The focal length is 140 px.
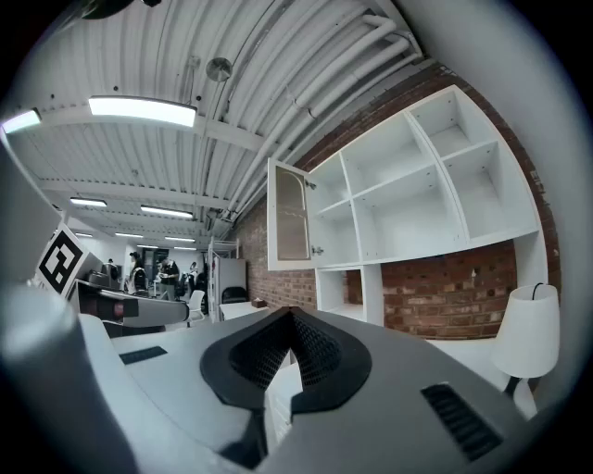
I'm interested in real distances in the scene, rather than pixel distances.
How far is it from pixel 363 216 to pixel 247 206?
2.57 m

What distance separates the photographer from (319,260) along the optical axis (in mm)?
804

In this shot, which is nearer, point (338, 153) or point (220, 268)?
point (338, 153)

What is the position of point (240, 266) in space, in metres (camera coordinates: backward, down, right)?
(-2.425, 0.537, -1.025)

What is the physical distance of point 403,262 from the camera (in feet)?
2.17

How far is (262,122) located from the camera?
1.38 metres

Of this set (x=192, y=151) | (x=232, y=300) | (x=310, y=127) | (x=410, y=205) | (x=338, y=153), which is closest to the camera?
(x=410, y=205)

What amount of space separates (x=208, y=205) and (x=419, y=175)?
11.394ft

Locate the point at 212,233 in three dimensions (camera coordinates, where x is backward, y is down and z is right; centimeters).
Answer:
(-432.3, -10.2, -283.9)

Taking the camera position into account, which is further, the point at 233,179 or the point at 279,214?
the point at 233,179

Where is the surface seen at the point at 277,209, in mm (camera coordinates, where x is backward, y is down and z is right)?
(-720, -142, -100)

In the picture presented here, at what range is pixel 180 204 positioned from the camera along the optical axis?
285.0 cm

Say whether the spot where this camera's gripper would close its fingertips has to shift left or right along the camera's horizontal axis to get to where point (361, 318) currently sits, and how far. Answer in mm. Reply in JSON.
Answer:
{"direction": "right", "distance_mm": 313}

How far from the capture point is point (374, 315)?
0.57m

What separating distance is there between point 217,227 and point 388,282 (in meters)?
4.24

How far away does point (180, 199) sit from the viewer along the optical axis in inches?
96.76

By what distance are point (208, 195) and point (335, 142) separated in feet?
9.43

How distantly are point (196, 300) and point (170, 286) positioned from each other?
146.8 cm

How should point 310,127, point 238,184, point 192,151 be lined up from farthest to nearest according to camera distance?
point 238,184 > point 192,151 > point 310,127

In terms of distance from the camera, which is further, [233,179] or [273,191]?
[233,179]

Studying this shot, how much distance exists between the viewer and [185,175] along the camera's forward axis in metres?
2.04

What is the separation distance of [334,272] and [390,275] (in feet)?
1.12

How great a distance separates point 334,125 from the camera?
1154 millimetres

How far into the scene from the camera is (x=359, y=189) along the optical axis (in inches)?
28.86

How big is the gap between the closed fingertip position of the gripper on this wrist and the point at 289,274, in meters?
1.45

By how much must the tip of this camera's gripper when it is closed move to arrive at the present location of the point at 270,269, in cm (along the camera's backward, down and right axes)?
(-52.0, 9.9, -11.5)

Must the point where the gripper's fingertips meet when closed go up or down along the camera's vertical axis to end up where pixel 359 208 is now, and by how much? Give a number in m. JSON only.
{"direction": "up", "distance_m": 0.196}
